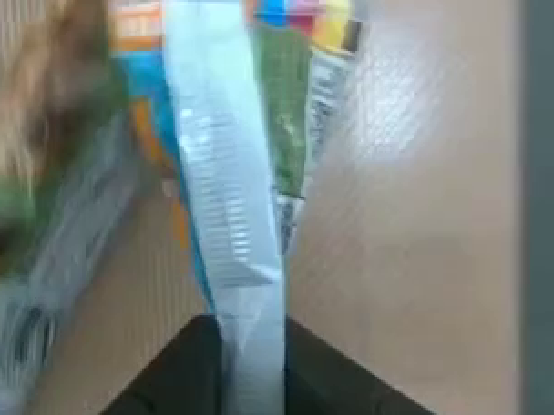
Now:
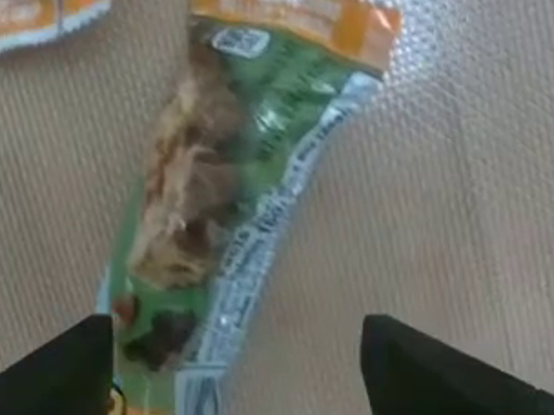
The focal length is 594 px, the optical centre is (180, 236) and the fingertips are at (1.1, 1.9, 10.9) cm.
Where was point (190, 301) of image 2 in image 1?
[21, 201]
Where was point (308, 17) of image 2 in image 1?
out of view
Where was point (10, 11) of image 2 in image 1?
out of view
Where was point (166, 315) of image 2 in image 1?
out of view
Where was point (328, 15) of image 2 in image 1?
out of view
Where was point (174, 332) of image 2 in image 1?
out of view
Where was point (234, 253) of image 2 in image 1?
[87, 166]
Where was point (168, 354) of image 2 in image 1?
out of view
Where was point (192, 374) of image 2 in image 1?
[19, 296]
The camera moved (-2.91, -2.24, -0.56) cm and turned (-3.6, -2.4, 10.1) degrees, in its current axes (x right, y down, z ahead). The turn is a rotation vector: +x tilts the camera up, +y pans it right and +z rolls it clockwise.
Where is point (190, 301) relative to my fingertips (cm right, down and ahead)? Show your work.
In image 1: (21, 201)
Lens distortion: small
Corrected for the turn = (21, 201) rotated by (3.6, 2.4, -10.1) degrees = (40, 190)
Disparity in x = 40 − 190 = -150 px
Pixels from centre = 40 − 180 = -140 px
Depth = (focal length × move right − pixels from centre × move ahead) / disparity = (594 × (-2.91) − (-140) × (-0.56)) / (-150) = (-1728.54 − 78.4) / (-150) = -1806.94 / (-150) = 12.0 cm
Right of the camera = (x − centre x) × depth / focal length = (190 − 180) × 12.0 / 594 = 0.2 cm
Down from the camera = (y − centre y) × depth / focal length = (301 − 236) × 12.0 / 594 = 1.3 cm
Offset = (right, down, depth) − fingertips = (0.2, 1.3, 12.0) − (1.1, 1.9, 10.9) = (-0.9, -0.6, 1.1) cm
Is that point where the fingertips would close? maybe
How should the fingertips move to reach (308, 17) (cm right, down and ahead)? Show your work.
In image 1: out of view, so can't triangulate
Depth by eye ≈ 12.0 cm
Right of the camera = (x − centre x) × depth / focal length = (308 − 180) × 12.0 / 594 = 2.6 cm
Down from the camera = (y − centre y) × depth / focal length = (17 − 236) × 12.0 / 594 = -4.4 cm
Offset = (right, down, depth) − fingertips = (2.6, -4.4, 12.0) − (1.1, 1.9, 10.9) = (1.5, -6.3, 1.1) cm
Is that point where the fingertips would close? no
